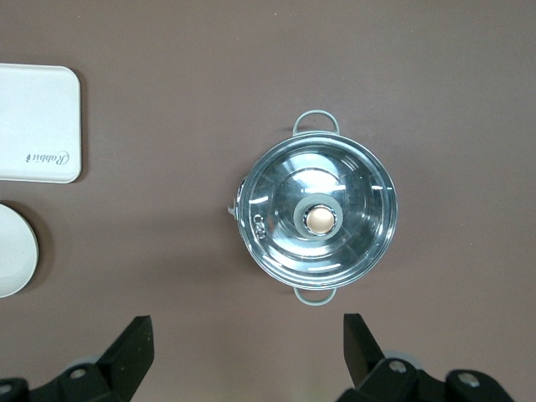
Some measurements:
Query: how far left-right is the pot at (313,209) relative to the hand
Answer in cm. Reply in plain English.
Result: 7.6 cm to the right, approximately.
Query: Quick one: depth of the pot in cm? Reply in plain English.
Result: 46.2 cm from the camera.
Query: In the gripper's frame of reference, is the pot up or down from the jaws' axis, and how much in cm? Reply in plain English.
Result: Shift 1.4 cm up to line up.
